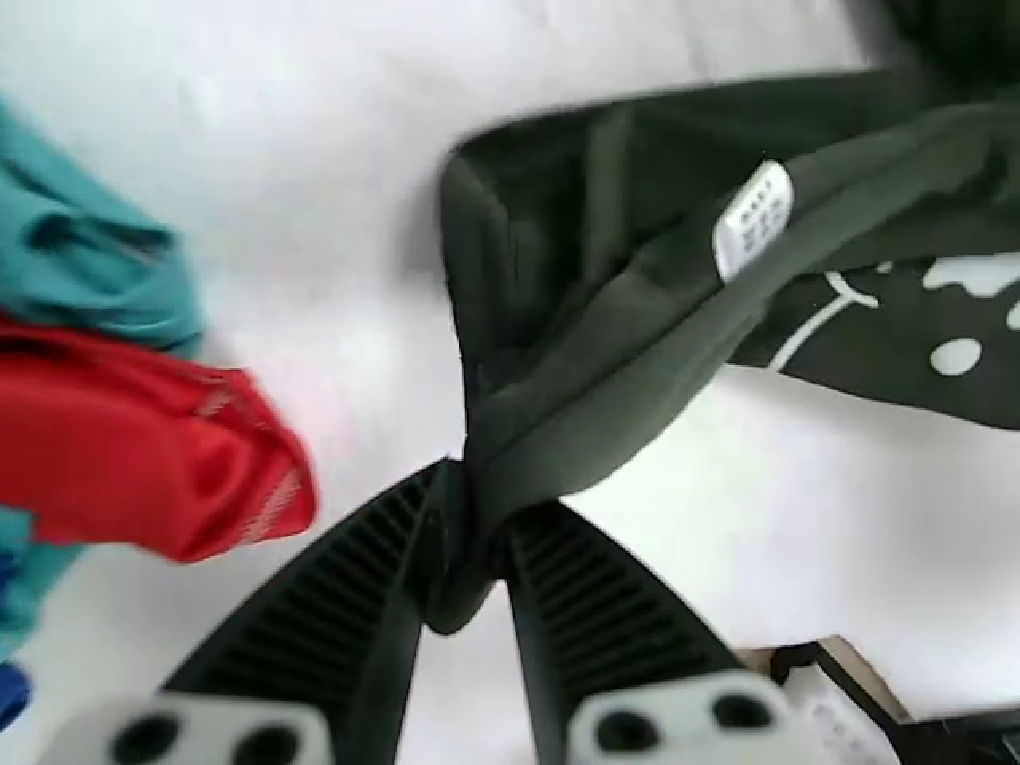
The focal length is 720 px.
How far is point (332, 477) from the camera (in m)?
0.225
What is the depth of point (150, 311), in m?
0.177
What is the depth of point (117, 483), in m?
0.185
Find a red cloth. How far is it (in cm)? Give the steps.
Pixel: (150, 450)
Endpoints: (139, 545), (165, 355)
Size in the image = √((165 - 139)² + (545 - 355)²) = 192 px
Real size ≈ 5.0 cm
Distance = focal length · real size / size in the image = 720 · 5.0 / 192 = 18.8 cm
